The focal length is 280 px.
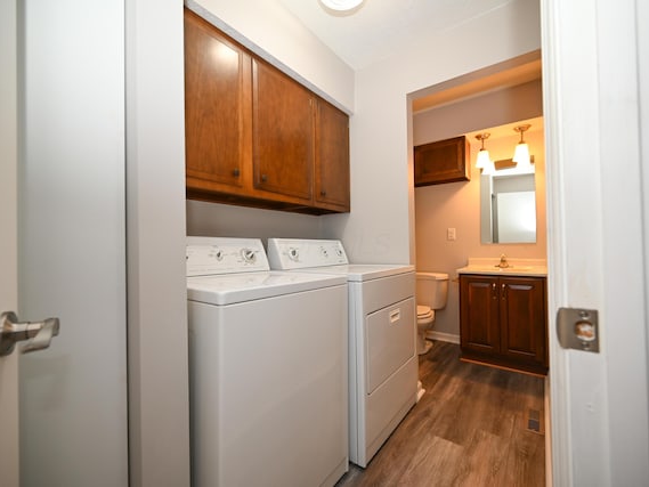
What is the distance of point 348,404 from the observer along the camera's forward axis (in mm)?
1408

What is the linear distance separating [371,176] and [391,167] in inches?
6.6

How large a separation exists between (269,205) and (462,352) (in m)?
2.25

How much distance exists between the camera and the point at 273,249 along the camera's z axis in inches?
67.4

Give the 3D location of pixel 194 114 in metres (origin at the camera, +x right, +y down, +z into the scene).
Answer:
(-0.57, -0.57, 1.23)

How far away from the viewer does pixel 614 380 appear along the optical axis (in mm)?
424

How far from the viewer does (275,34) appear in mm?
1553

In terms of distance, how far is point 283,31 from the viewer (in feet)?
5.24

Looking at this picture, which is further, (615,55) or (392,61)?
(392,61)

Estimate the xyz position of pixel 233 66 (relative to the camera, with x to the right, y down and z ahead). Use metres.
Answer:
(-0.46, -0.88, 1.40)

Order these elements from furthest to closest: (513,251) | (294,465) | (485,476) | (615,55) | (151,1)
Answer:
(513,251), (485,476), (294,465), (151,1), (615,55)

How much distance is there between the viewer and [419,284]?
3065 mm

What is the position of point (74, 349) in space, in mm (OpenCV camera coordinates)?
(-627, 265, 690)

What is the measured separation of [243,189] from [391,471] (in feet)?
5.17

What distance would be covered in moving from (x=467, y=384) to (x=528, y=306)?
0.82 meters

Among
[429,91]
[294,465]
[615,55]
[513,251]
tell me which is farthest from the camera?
[513,251]

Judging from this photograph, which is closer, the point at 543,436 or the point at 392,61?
the point at 543,436

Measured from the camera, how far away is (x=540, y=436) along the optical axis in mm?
1606

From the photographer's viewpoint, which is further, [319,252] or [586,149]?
[319,252]

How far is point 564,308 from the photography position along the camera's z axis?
0.46m

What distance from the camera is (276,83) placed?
163 centimetres

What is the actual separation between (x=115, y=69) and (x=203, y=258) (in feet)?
2.63

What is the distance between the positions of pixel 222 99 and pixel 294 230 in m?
1.05
